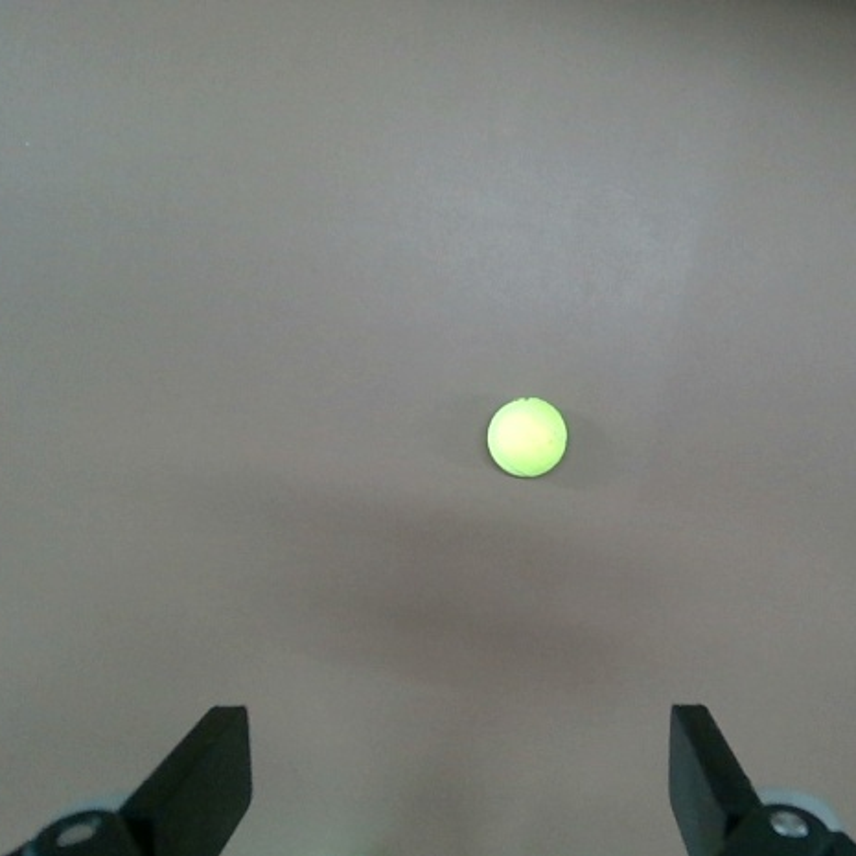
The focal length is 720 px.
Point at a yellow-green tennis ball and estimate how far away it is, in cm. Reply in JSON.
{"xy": [529, 431], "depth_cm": 58.2}
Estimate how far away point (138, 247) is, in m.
0.61
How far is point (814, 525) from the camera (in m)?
0.64
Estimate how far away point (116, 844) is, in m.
0.10
